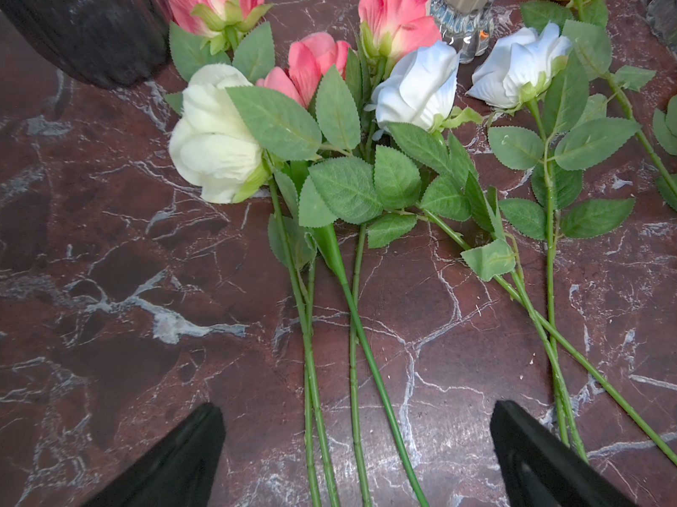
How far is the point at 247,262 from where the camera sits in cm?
23.3

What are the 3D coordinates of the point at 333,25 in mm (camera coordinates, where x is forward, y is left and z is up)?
(281, 4, 212)

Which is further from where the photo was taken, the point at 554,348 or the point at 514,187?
the point at 514,187

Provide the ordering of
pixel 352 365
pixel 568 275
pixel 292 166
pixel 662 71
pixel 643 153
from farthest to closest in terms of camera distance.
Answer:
pixel 662 71 > pixel 643 153 > pixel 568 275 > pixel 352 365 > pixel 292 166

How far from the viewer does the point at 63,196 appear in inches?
9.21

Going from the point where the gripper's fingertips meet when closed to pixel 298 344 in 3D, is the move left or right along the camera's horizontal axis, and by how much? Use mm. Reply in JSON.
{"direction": "left", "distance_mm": 37}

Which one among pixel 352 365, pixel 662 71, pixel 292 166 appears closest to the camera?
pixel 292 166

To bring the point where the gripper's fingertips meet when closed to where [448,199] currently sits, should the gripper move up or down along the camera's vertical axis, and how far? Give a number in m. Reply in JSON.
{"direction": "up", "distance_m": 0.086}

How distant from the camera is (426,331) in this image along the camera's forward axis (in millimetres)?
232

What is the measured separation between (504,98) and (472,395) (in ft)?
0.807

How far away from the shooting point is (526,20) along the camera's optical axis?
0.990ft

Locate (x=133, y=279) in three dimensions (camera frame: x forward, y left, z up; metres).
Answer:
(0.226, 0.154, -0.018)

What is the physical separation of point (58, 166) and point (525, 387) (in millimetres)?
412

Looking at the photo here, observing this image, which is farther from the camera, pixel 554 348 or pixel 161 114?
pixel 161 114

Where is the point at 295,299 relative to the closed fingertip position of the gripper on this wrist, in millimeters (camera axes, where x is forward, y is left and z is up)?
(121, 38, 17)

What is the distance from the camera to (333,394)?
0.218m

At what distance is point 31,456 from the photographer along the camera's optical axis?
0.660 feet

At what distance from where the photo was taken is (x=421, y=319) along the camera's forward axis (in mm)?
233

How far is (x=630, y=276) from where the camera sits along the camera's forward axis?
253 mm

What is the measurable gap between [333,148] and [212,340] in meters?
0.160

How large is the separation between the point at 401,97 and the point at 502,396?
0.234m

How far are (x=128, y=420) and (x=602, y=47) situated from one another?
0.519 meters

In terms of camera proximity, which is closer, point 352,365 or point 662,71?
point 352,365

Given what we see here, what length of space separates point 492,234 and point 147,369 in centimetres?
28.1

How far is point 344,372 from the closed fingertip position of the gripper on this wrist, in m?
0.132

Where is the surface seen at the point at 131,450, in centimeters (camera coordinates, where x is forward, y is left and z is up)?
(20.5, 14.1, -12.6)

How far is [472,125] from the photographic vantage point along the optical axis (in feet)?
0.887
